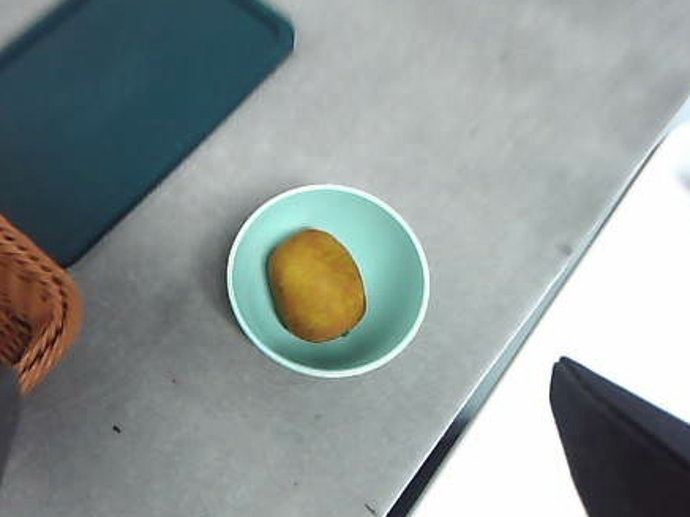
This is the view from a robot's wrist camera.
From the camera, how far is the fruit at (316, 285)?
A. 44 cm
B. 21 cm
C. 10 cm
A

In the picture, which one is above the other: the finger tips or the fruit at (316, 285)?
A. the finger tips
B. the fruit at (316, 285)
B

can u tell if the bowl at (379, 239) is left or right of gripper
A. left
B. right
B

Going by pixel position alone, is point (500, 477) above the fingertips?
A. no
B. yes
A

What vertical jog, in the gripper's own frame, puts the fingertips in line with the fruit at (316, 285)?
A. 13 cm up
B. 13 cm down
B

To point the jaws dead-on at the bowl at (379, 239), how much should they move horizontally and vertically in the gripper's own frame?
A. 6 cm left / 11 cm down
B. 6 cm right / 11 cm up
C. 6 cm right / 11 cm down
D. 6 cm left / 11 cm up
C

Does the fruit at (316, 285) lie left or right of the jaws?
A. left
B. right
B

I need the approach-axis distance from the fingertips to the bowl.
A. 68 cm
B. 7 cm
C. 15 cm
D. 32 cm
D

